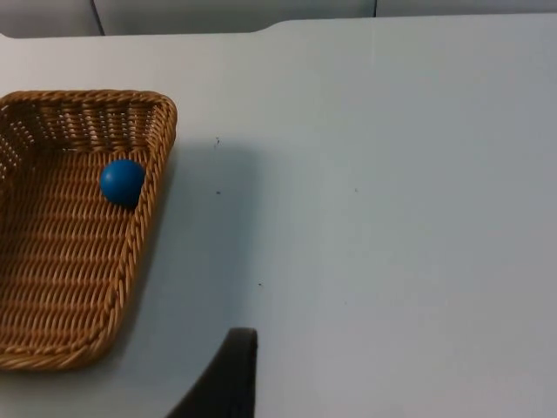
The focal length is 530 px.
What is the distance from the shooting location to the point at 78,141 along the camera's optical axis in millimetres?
572

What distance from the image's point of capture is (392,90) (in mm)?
635

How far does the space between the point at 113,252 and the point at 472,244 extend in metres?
0.325

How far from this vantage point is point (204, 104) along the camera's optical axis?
633 millimetres

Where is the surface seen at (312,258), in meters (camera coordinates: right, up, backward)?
(0.031, -0.031, -0.477)

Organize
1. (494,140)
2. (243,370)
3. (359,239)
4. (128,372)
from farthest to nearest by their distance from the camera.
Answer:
1. (494,140)
2. (359,239)
3. (128,372)
4. (243,370)

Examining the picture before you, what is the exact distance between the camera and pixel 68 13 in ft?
2.556

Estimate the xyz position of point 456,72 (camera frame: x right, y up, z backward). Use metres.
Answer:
(0.218, 0.185, -0.652)

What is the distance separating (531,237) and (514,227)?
1.6cm

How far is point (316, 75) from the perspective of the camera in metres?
0.662

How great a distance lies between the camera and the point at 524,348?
411mm

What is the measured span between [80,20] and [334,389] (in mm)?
663

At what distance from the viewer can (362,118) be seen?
1.977 feet

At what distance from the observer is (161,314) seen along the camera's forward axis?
1.462ft

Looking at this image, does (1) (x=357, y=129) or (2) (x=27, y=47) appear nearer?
(1) (x=357, y=129)

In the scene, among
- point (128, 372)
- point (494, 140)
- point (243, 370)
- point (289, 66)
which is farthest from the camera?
point (289, 66)

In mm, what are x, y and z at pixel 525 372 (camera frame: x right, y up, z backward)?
(184, -110, -398)

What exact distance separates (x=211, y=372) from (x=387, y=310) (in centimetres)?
36.2

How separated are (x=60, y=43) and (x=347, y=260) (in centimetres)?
52.6

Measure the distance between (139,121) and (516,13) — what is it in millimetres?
537

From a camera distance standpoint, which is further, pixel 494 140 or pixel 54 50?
pixel 54 50

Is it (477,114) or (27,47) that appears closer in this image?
(477,114)

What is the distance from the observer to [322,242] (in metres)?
0.488
